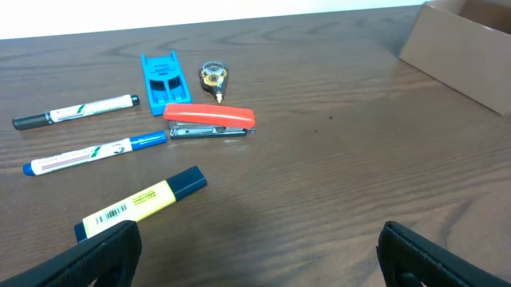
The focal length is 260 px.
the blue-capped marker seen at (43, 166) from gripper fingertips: 0.273m
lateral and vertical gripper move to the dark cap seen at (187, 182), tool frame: Left 0.068m / down 0.073m
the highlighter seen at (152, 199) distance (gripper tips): 0.172m
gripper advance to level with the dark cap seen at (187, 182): 0.139m
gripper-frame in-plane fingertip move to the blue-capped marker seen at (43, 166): Left 0.217m / down 0.063m
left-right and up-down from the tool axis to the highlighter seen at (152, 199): Left 0.096m / down 0.078m
